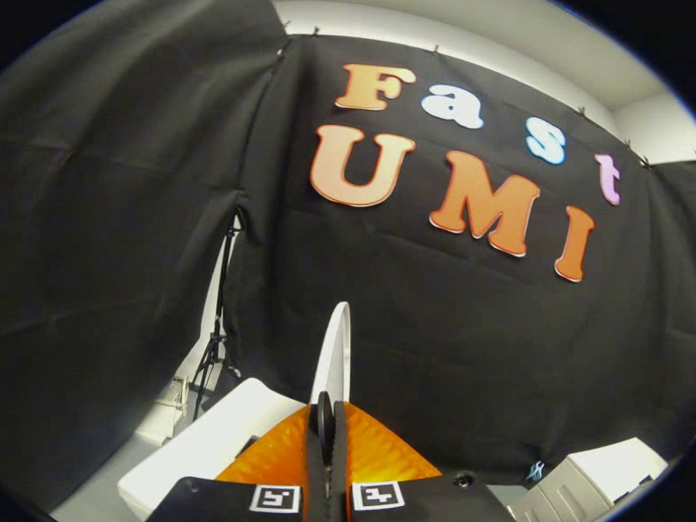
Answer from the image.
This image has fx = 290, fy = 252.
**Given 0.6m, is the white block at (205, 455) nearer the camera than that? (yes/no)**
Yes.

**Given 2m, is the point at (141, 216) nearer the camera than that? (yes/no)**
Yes.

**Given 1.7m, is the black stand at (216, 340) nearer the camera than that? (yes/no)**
Yes.

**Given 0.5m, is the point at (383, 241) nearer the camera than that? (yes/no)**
No.

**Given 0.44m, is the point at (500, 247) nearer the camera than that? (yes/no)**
No.

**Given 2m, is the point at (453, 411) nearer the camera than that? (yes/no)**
Yes.

